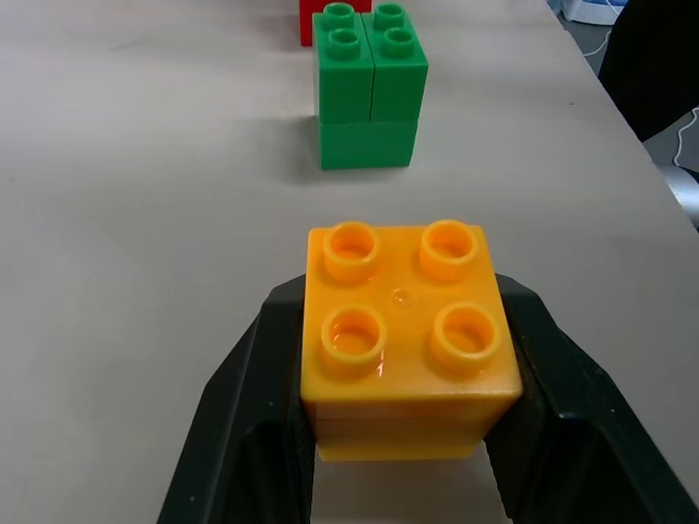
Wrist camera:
### does the camera sit more than 0.09 meters from the spot at x=502, y=35
Answer in JSON.
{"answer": true}

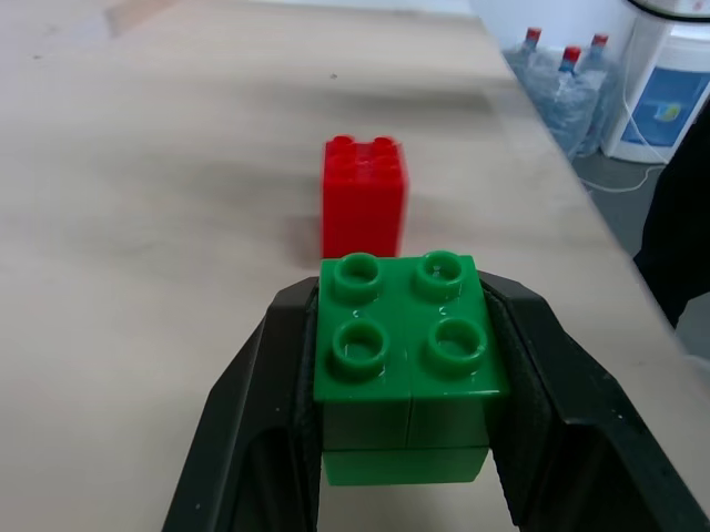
### does the camera sit more than 0.2 meters from the spot at x=426, y=408
Answer in JSON.
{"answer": false}

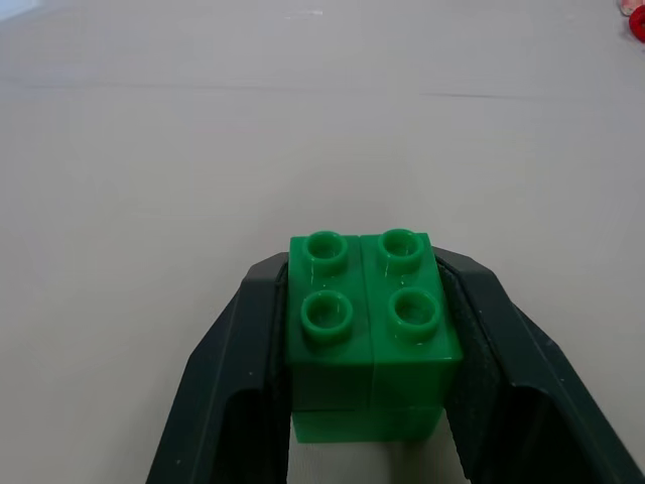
### does the camera sit more than 0.052 meters from the spot at x=457, y=321
Answer in JSON.
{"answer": true}

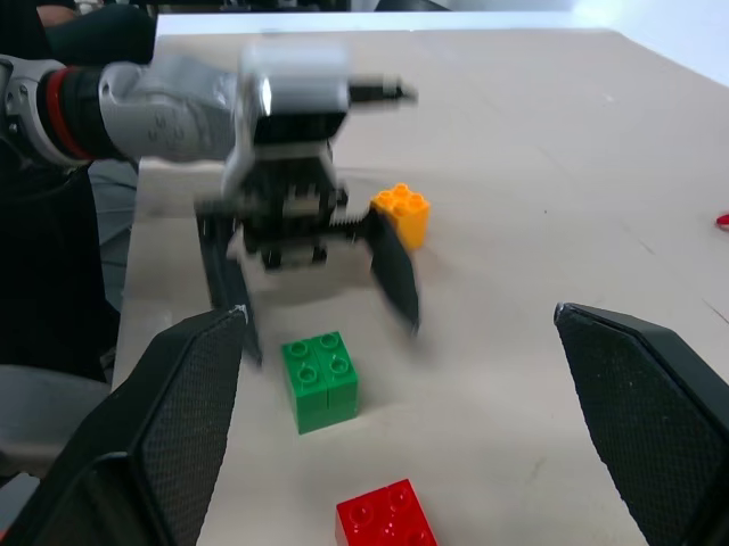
### does the camera sit more than 0.6 meters from the spot at x=657, y=273
Answer in JSON.
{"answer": false}

